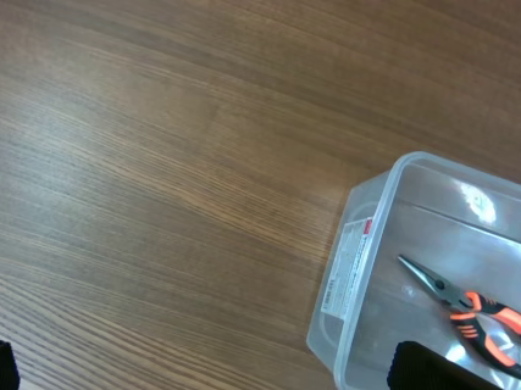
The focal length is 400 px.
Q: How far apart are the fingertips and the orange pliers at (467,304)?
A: Approx. 372 millimeters
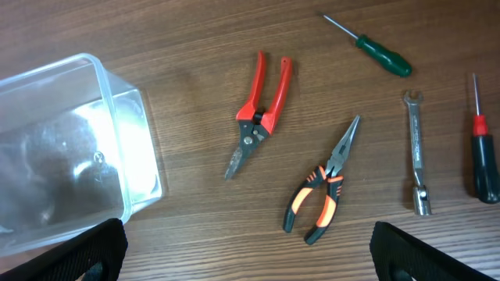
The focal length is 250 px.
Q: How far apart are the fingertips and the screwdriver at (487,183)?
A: Approx. 326 millimeters
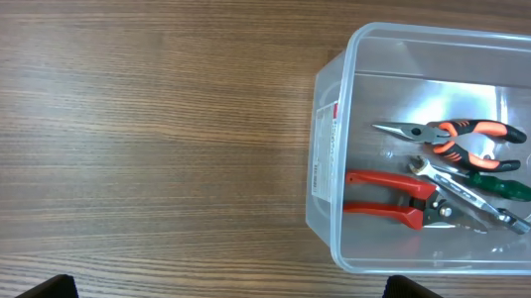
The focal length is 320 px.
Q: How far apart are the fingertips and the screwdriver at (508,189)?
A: Approx. 388 millimeters
